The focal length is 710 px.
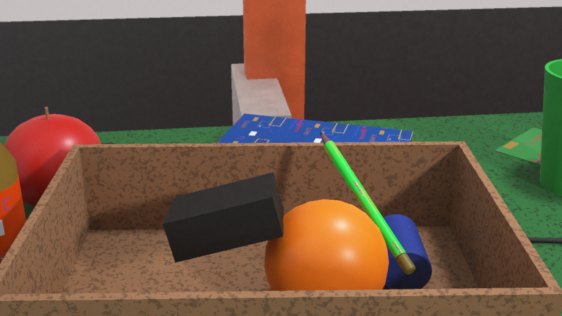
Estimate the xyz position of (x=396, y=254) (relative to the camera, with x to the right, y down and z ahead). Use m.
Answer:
(0.072, 0.060, 0.446)

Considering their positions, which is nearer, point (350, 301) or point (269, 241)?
point (350, 301)

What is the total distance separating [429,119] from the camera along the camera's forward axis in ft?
2.609

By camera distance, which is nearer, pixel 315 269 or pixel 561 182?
pixel 315 269

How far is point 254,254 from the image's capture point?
21.00 inches

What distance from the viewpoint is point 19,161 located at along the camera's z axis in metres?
0.561

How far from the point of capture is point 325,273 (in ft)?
1.364

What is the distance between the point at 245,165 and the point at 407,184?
5.02 inches

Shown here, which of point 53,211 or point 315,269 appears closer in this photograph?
point 315,269

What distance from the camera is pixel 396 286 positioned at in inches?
19.04

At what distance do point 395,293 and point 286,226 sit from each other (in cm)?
9.3

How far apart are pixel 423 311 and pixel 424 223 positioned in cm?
20.8

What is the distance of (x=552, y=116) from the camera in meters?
0.605

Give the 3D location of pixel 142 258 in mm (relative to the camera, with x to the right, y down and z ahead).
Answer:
(-104, 75, 529)

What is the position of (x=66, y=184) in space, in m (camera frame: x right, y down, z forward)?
(-0.151, 0.019, 0.500)

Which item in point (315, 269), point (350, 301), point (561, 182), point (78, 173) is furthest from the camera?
point (561, 182)

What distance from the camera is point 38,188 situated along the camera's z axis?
1.847 ft

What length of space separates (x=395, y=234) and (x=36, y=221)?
238 millimetres

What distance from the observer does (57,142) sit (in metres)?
0.564

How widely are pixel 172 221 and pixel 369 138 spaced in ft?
1.090

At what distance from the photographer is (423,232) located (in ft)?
1.848

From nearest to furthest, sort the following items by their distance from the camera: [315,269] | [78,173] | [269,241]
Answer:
[315,269]
[269,241]
[78,173]
